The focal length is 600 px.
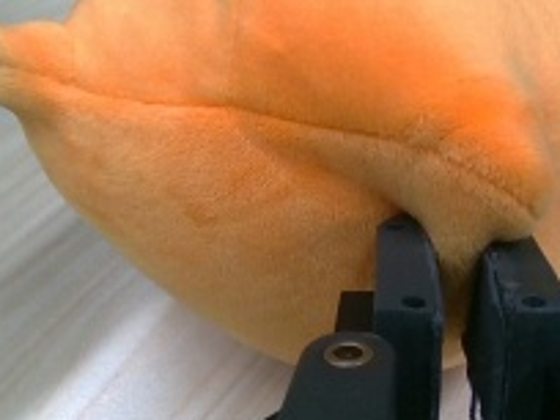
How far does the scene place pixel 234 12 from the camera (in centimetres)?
12.2

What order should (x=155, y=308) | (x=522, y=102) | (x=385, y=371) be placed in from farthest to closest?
(x=155, y=308) > (x=522, y=102) > (x=385, y=371)

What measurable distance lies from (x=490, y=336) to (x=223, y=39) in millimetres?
74

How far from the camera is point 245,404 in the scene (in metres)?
0.158

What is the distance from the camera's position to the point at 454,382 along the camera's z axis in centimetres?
15.5

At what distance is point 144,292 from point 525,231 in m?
0.123

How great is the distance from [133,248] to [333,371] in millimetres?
63

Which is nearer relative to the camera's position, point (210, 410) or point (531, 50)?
point (531, 50)

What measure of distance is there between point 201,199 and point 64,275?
0.326 ft

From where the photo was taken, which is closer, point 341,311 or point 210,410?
point 341,311

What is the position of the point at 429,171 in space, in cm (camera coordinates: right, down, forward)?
(2.3, -0.6, 8.9)

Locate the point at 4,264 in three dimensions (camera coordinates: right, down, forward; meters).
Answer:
(-0.080, 0.017, 0.195)

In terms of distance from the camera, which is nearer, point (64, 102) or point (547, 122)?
point (547, 122)

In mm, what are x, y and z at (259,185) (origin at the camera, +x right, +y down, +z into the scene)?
(-3, -4, 103)

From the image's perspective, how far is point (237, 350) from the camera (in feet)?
0.554

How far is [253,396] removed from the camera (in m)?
0.159

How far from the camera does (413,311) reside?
0.250 feet

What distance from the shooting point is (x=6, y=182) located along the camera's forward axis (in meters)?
0.217

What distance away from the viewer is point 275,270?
0.108 metres

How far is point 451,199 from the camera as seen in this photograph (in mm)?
90

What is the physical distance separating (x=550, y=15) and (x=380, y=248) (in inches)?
2.28

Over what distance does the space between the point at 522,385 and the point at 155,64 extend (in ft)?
0.265

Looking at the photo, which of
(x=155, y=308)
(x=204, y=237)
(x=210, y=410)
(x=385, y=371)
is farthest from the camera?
(x=155, y=308)
